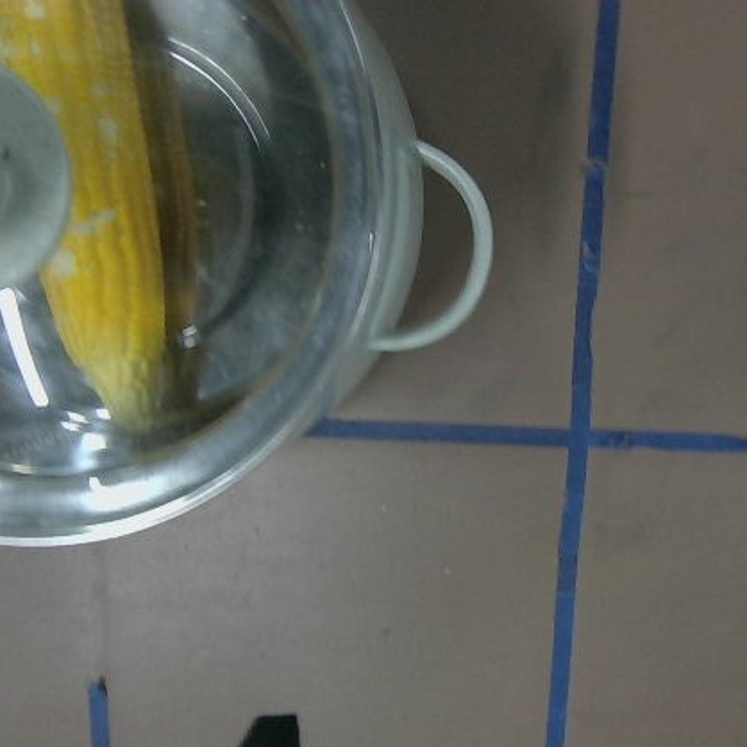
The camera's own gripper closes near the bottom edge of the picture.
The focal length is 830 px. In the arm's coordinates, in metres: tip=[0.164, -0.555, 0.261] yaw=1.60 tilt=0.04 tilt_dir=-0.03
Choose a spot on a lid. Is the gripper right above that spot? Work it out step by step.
Lid: pixel (147, 174)
Where the gripper would land: (513, 473)
Gap right in the picture ≈ -0.143 m
Gap up in the picture ≈ 0.137 m
Picture right, in the arm's axes = (cos(yaw), sin(yaw)) = (cos(1.60), sin(1.60)) = (-0.029, 1.000)
Picture up, in the arm's axes = (-sin(yaw), cos(yaw)) = (-1.000, -0.029)
Move = gap right × picture right + gap up × picture up = -0.143 × (-0.029, 1.000) + 0.137 × (-1.000, -0.029) = (-0.133, -0.147) m
Target = tip + move = (0.164, -0.555) + (-0.133, -0.147) = (0.031, -0.702) m
Distance to move = √((-0.133)² + (-0.147)²) = 0.198 m
Lined up (within 0.02 m)? 0.198 ≥ 0.02, so no
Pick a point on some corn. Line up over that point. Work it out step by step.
Corn: pixel (67, 45)
Where the gripper would land: (513, 473)
Gap right in the picture ≈ -0.158 m
Gap up in the picture ≈ 0.178 m
Picture right, in the arm's axes = (cos(yaw), sin(yaw)) = (cos(1.60), sin(1.60)) = (-0.029, 1.000)
Picture up, in the arm's axes = (-sin(yaw), cos(yaw)) = (-1.000, -0.029)
Move = gap right × picture right + gap up × picture up = -0.158 × (-0.029, 1.000) + 0.178 × (-1.000, -0.029) = (-0.173, -0.163) m
Target = tip + move = (0.164, -0.555) + (-0.173, -0.163) = (-0.009, -0.718) m
Distance to move = √((-0.173)² + (-0.163)²) = 0.238 m
Already lined up (within 0.02 m)? 0.238 ≥ 0.02, so no
